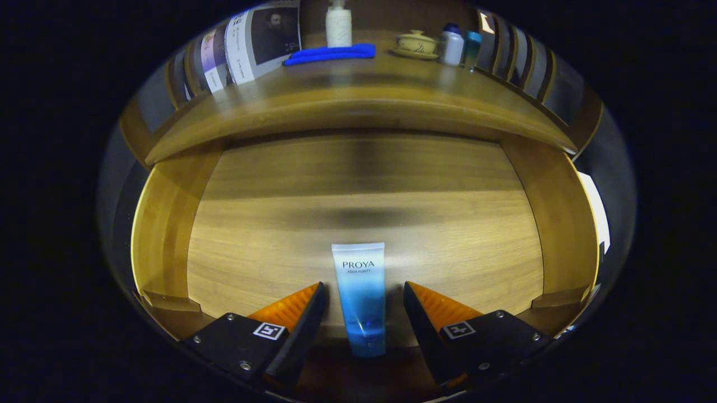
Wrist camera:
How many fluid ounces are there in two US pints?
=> There are 32 US fluid ounces in two US pints.
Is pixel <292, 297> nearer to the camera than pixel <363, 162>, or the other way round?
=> pixel <292, 297>
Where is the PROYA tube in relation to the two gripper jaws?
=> The PROYA tube is between the two gripper jaws.
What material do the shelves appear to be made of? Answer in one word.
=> Wood
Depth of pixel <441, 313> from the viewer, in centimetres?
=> 8.8 cm
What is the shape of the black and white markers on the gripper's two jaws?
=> Square
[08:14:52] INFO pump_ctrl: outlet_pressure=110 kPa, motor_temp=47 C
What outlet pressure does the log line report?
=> The log line reports an outlet pressure of 110 kPa.
